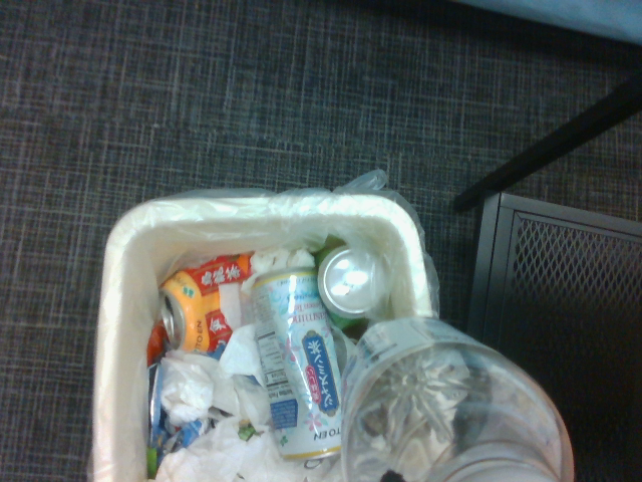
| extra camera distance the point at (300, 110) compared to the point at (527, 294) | 117 mm |
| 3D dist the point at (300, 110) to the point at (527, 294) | 408 mm |
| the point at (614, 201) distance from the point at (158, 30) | 733 mm |
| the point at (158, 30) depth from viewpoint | 897 mm |
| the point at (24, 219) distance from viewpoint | 849 mm |
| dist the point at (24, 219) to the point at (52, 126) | 137 mm |
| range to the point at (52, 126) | 869 mm |
